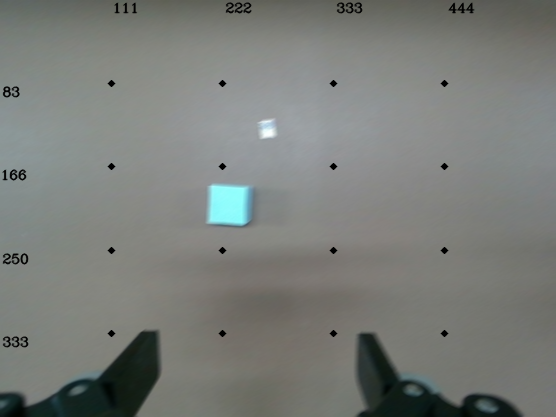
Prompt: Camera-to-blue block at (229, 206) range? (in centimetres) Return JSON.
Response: {"value_cm": 53}

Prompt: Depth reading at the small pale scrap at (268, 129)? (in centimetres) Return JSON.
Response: {"value_cm": 58}

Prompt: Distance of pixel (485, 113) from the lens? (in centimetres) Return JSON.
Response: {"value_cm": 56}

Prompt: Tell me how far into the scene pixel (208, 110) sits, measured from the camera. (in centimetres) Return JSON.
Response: {"value_cm": 57}

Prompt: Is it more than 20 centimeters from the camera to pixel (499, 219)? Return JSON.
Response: {"value": true}

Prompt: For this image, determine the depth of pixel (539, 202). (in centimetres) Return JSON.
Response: {"value_cm": 57}

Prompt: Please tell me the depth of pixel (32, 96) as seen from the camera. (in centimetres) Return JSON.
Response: {"value_cm": 58}

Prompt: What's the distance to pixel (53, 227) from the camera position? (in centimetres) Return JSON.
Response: {"value_cm": 60}

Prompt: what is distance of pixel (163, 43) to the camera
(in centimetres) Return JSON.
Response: {"value_cm": 57}

